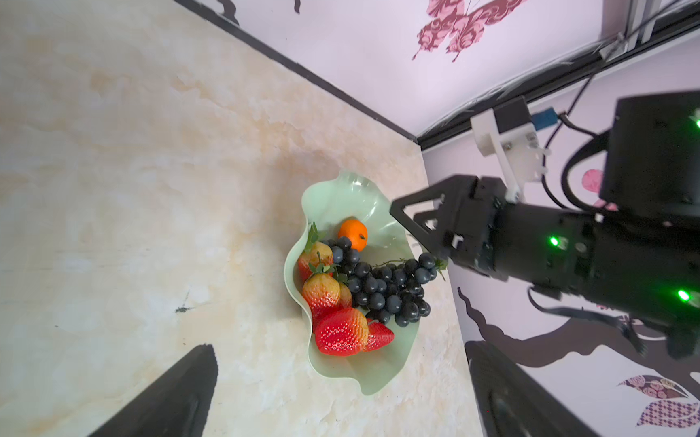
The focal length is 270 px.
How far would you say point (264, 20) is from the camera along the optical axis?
0.360 m

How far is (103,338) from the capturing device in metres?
0.180

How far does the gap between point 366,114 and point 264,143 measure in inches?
11.97

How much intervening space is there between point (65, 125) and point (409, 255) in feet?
1.234

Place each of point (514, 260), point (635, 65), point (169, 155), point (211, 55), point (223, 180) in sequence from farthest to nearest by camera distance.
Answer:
point (635, 65) → point (211, 55) → point (223, 180) → point (169, 155) → point (514, 260)

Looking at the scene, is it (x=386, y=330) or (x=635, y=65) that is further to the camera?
(x=635, y=65)

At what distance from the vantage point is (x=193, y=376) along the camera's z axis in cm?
8.5

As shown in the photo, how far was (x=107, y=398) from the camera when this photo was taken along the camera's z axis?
177 millimetres

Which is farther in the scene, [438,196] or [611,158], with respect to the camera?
[438,196]

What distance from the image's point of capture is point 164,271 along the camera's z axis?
215mm

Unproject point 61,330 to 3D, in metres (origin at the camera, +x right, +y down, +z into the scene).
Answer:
(-0.180, 0.065, 0.167)

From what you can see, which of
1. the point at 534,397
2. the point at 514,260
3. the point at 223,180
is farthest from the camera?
the point at 223,180

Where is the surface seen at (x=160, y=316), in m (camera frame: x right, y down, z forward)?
(-0.146, 0.070, 0.207)

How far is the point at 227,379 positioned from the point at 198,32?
1.077 feet

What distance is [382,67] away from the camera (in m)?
0.499

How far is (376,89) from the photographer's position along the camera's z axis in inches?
21.61

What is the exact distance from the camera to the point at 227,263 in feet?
0.838

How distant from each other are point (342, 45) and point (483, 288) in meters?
0.584

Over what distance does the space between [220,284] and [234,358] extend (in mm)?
61

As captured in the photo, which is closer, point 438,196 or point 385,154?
point 438,196

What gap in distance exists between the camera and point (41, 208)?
6.69 inches

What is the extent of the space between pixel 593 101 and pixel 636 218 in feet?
1.821

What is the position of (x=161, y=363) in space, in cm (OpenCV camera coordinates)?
(-14.0, 10.0, 20.2)
